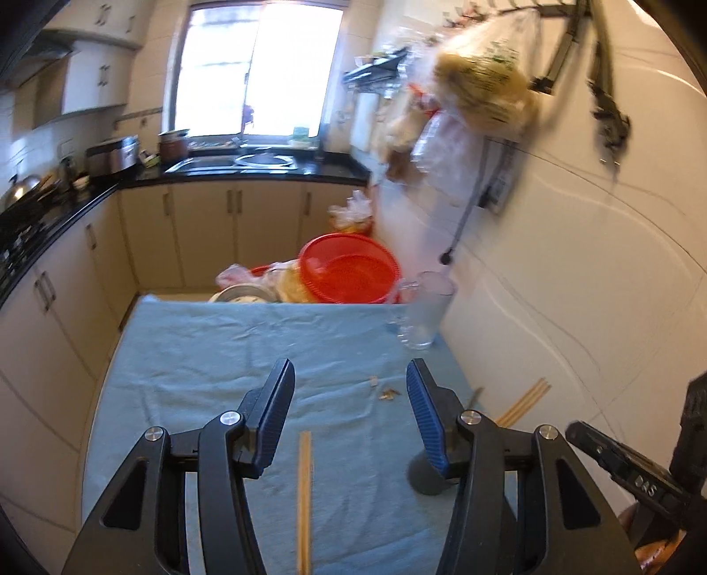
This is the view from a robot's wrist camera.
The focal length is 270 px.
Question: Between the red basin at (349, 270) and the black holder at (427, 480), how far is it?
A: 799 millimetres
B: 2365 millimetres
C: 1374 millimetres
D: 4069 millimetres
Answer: A

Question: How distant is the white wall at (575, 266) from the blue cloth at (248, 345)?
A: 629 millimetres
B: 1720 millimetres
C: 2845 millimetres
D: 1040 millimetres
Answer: A

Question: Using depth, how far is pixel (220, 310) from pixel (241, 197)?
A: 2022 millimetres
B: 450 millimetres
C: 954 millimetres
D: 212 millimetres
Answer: C

